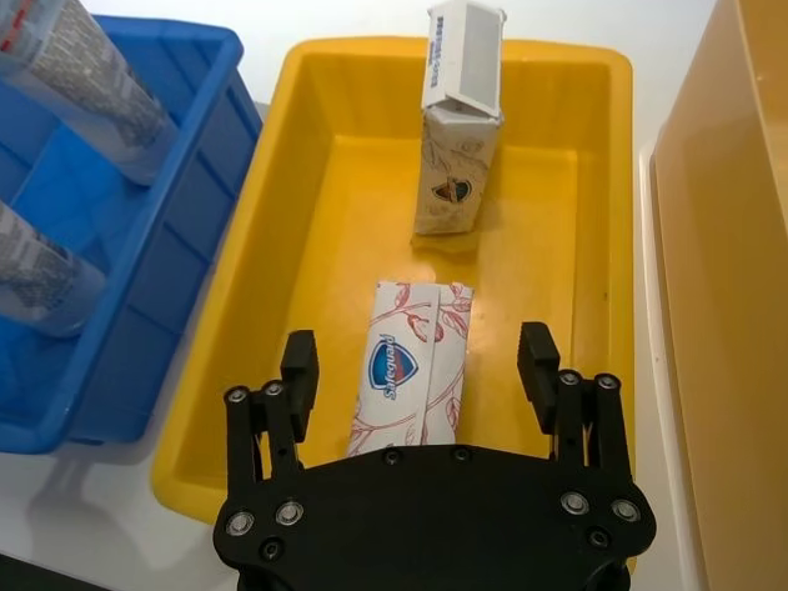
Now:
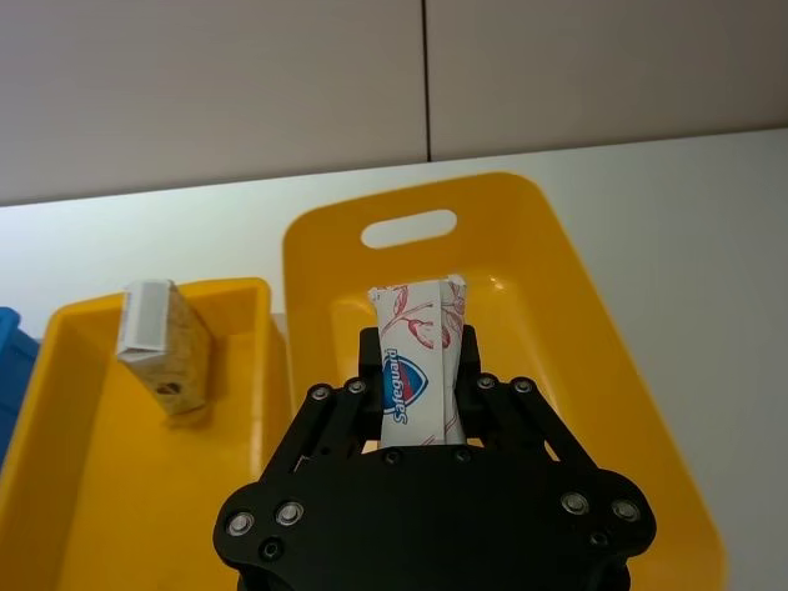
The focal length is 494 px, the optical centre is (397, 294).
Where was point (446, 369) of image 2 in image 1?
moved
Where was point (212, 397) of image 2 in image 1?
[479, 226]
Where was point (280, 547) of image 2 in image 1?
on the gripper
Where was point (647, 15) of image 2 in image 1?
out of view
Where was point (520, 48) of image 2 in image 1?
out of view
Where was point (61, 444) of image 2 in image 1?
[284, 237]
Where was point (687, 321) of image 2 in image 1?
out of view
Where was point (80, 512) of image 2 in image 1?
hidden
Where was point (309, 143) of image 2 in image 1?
out of view
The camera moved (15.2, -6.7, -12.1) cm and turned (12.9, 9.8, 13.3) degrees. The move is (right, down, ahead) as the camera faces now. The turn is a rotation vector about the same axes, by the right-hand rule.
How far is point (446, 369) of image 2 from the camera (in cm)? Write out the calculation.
Match in image 1: it moved, so can't triangulate
Depth: about 15.5 cm
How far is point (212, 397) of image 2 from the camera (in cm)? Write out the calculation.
Match in image 1: (479, 226)
Lens distortion: small
Corrected for the turn = (479, 226) rotated by (-12.9, -9.8, -13.3) degrees = (389, 330)
Disparity in x = 389 - 212 = 177 px
Pixels from centre = 389 - 397 = -8 px
Depth = (focal length * move right - pixels from centre * move ahead) / disparity = (494 * 15.2 - (-8) * (-12.1)) / 177 = (7508.8 - 96.8) / 177 = 7412 / 177 = 41.9 cm
